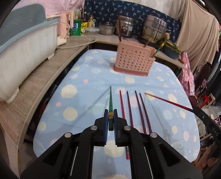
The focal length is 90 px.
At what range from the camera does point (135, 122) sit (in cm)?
24.1

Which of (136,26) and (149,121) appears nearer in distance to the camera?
(149,121)

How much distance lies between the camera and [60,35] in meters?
0.41

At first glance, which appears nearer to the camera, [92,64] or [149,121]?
[149,121]

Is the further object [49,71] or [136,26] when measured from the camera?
[136,26]

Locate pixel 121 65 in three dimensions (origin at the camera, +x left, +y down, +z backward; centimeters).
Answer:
(-4.6, -11.1, -37.5)

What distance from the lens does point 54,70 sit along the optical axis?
0.840 ft

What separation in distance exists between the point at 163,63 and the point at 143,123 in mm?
840

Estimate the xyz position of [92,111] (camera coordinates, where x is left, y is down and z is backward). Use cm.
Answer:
(5.5, 6.8, -24.8)

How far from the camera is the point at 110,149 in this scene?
180 millimetres

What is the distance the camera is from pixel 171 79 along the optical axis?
17.32 inches

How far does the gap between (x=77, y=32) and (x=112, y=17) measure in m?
0.64

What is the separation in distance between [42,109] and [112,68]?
363mm

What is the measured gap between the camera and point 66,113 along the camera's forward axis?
22.6 centimetres

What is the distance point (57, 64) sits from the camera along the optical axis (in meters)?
0.29

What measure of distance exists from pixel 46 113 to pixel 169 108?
1.528 feet

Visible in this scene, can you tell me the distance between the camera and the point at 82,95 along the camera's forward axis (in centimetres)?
28.1

